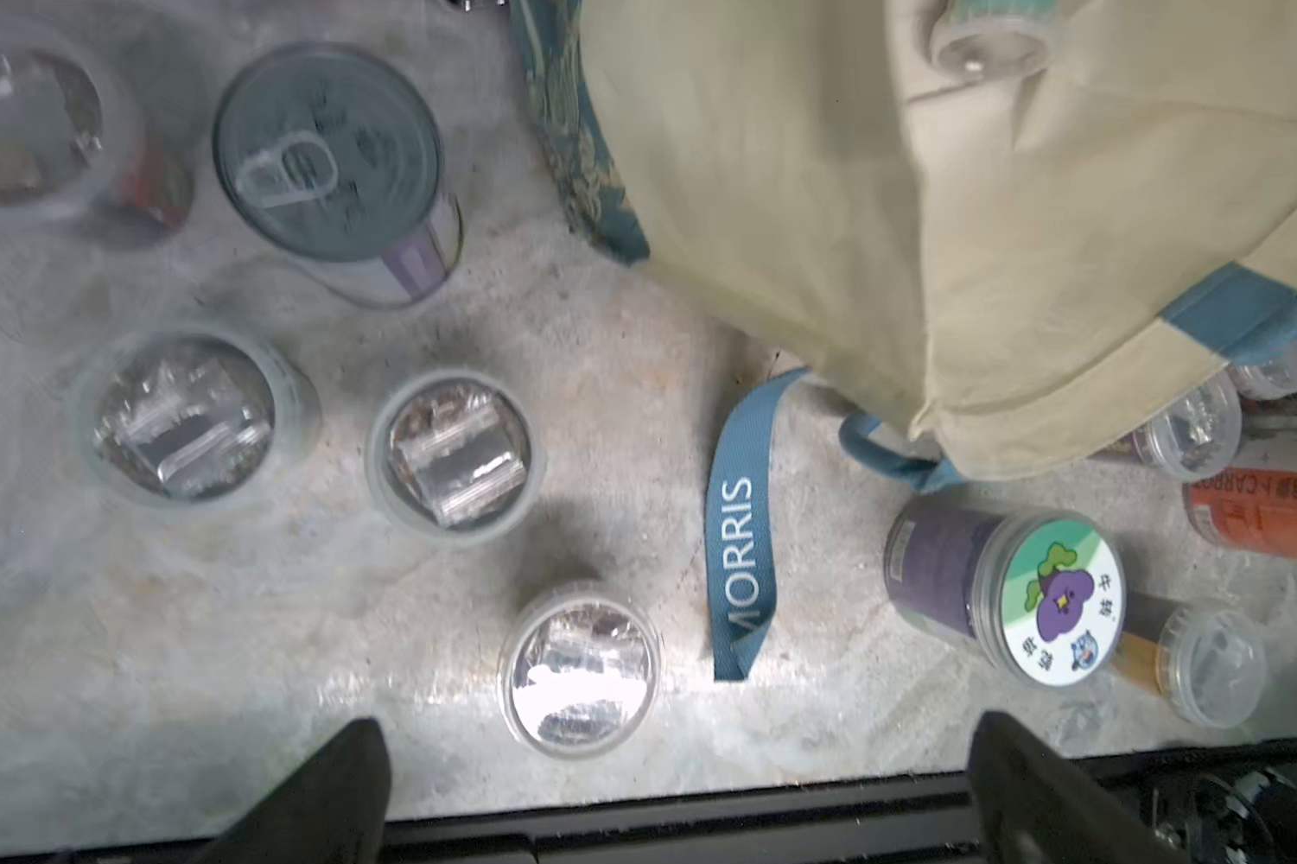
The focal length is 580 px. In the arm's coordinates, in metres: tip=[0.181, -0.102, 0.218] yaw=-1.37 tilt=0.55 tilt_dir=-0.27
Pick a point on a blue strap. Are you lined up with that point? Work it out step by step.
Blue strap: pixel (743, 537)
Going straight down, the gripper lands at: (567, 515)
Error right in the image ≈ 0.096 m
Error up in the image ≈ -0.015 m
Image right, in the arm's axes = (cos(yaw), sin(yaw)) = (cos(-1.37), sin(-1.37)) = (0.199, -0.980)
Image up, in the arm's axes = (-sin(yaw), cos(yaw)) = (0.980, 0.199)
Move = error right × image right + error up × image up = 0.096 × (0.199, -0.980) + (-0.015) × (0.980, 0.199) = (0.004, -0.097) m
Goal = tip + move = (0.181, -0.102) + (0.004, -0.097) = (0.185, -0.199) m
Length of the move = √(0.004² + (-0.097)²) = 0.097 m
Lined up (within 0.02 m)? 0.097 ≥ 0.02, so no
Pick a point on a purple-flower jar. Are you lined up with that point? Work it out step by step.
Purple-flower jar: pixel (1054, 582)
Going straight down, the gripper lands at: (567, 515)
Error right in the image ≈ 0.223 m
Error up in the image ≈ -0.028 m
Image right, in the arm's axes = (cos(yaw), sin(yaw)) = (cos(-1.37), sin(-1.37)) = (0.199, -0.980)
Image up, in the arm's axes = (-sin(yaw), cos(yaw)) = (0.980, 0.199)
Move = error right × image right + error up × image up = 0.223 × (0.199, -0.980) + (-0.028) × (0.980, 0.199) = (0.017, -0.224) m
Goal = tip + move = (0.181, -0.102) + (0.017, -0.224) = (0.198, -0.326) m
Length of the move = √(0.017² + (-0.224)²) = 0.225 m
Lined up (within 0.02 m)? 0.225 ≥ 0.02, so no
